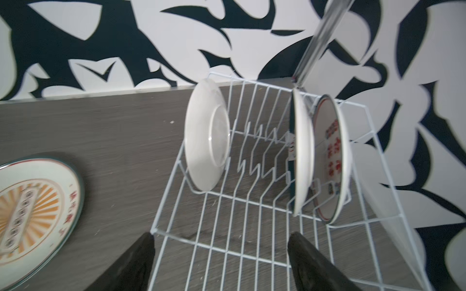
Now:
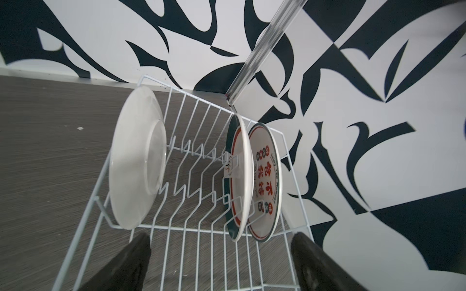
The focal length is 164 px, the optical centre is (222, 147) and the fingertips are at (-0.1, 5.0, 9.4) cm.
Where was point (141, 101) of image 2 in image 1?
[207, 93]
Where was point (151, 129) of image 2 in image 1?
[213, 112]
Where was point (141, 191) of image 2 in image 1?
[209, 163]
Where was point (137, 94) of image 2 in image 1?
[203, 87]
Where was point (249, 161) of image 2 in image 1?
[304, 136]
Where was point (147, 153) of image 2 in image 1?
[211, 132]
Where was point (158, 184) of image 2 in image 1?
[223, 160]
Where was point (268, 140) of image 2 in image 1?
[334, 112]
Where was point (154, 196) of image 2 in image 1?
[220, 169]
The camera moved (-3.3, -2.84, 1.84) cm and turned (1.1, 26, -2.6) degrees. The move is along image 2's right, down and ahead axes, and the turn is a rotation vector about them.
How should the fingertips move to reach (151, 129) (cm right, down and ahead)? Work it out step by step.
Match in image 1: (213, 112)
Lens distortion: small, but non-square pixels can throw off triangulation
Depth ≈ 20.6 cm
Right of the camera = (x - centre x) × depth / focal length = (151 - 222) × 20.6 / 164 = -8.9 cm
Down from the camera = (y - centre y) × depth / focal length = (129 - 147) × 20.6 / 164 = -2.3 cm
From the fingertips = (right, down, depth) - fingertips = (-8.9, -2.3, 20.6) - (-0.1, 5.0, 9.4) = (-8.8, -7.3, 11.2) cm
Would the fingertips close on that exact spot? no
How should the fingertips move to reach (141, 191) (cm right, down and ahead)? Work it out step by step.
Match in image 1: (209, 163)
Lens distortion: small
With the camera's turn undone = (209, 163) rotated by (-1.1, -26, 2.6) degrees = (124, 166)
Disparity in y = 166 - 191 = -25 px
Pixels from centre = 166 - 147 = 19 px
Depth = (focal length × move down - pixels from centre × move ahead) / disparity = (164 × (-2.84) - 19 × 1.84) / (-25) = (-465.76 - 34.96) / (-25) = -500.72 / (-25) = 20.0 cm
Right of the camera ≈ -9.9 cm
Down from the camera ≈ 5.0 cm
From the fingertips = (right, down, depth) - fingertips = (-9.9, 5.0, 20.0) - (-0.1, 5.0, 9.4) = (-9.8, 0.0, 10.6) cm
Would the fingertips close on that exact spot? no
